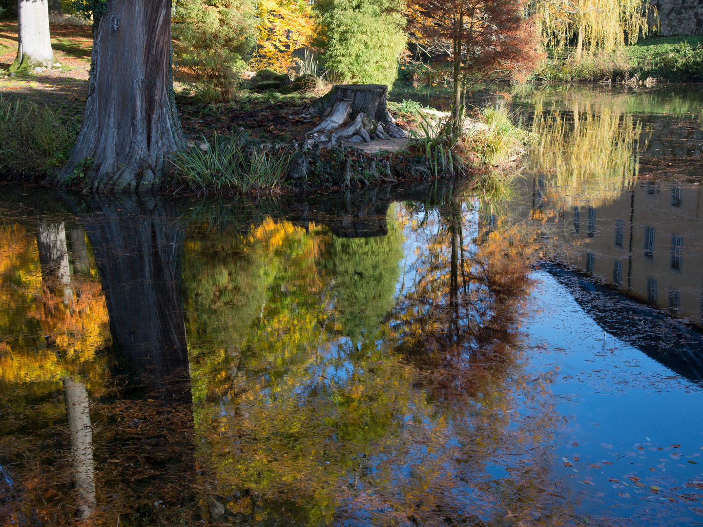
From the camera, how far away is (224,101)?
17366 millimetres

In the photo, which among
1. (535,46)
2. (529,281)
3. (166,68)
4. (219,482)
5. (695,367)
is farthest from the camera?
(535,46)

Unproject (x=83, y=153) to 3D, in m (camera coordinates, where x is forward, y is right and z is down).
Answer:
(11.08, -4.66, -1.92)

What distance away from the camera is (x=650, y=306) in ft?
18.5

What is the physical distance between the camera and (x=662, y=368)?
4479 mm

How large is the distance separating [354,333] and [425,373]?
91 centimetres

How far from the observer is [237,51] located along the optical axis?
1690 cm

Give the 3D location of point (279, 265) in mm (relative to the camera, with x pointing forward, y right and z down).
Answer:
(6979, -782, 24)

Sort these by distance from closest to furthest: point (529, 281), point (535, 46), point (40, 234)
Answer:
point (529, 281), point (40, 234), point (535, 46)

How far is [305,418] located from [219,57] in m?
14.4

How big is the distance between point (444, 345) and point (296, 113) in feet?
41.4

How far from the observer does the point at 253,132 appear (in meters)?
14.1

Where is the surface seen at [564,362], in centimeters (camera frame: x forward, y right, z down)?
(458, 152, 71)

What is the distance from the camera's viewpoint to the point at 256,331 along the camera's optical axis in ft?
17.2

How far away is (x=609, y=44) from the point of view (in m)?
28.3

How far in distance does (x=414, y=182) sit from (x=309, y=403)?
27.9 feet

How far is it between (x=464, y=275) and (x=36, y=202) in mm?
7292

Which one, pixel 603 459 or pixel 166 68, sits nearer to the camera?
pixel 603 459

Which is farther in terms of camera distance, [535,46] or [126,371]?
[535,46]

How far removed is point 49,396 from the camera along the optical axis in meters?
4.15

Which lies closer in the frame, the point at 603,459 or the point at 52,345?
the point at 603,459

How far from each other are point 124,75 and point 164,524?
9028mm

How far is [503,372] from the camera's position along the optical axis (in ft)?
14.5
